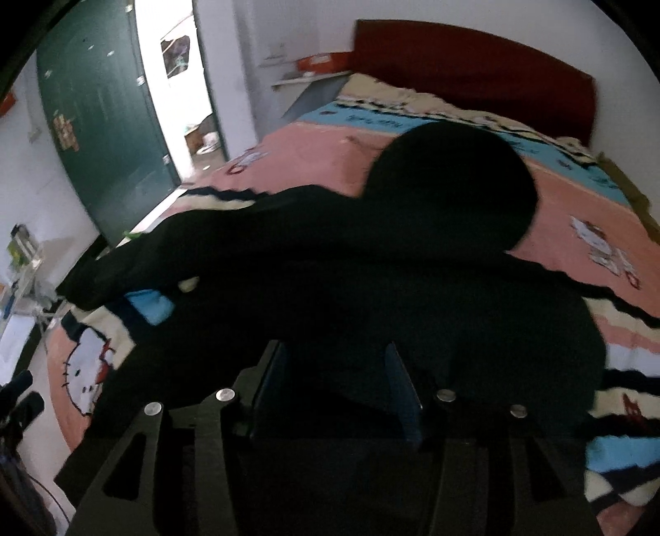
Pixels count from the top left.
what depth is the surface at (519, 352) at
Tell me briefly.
Somewhere near 21 cm.
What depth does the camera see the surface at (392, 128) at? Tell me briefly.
Roughly 79 cm from the viewpoint.
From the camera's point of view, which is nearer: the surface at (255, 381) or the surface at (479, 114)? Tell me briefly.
The closer one is the surface at (255, 381).
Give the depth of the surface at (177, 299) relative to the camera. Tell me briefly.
30 cm or so.
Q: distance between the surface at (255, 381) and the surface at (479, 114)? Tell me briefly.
Close to 144 cm.
